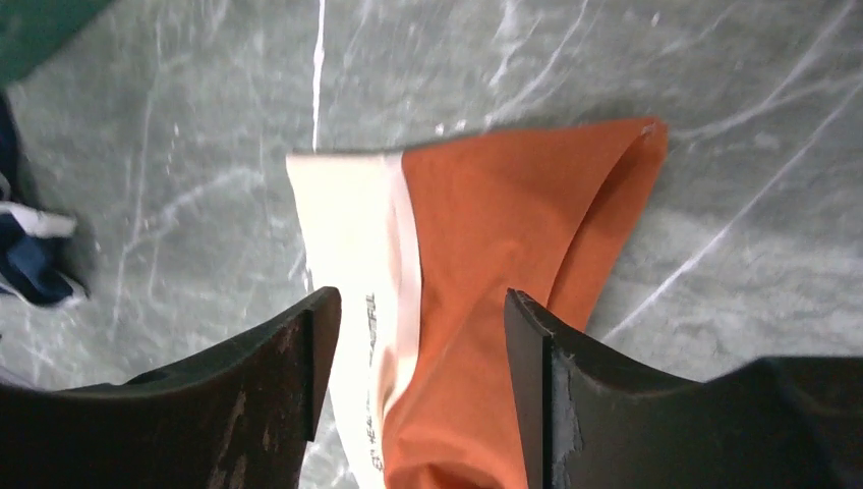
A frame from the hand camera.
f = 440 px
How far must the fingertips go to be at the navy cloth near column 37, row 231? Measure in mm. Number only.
323
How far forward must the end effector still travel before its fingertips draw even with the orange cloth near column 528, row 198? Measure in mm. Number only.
59
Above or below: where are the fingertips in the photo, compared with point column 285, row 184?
Below
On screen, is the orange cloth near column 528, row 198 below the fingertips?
No
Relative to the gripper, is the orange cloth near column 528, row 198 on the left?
No
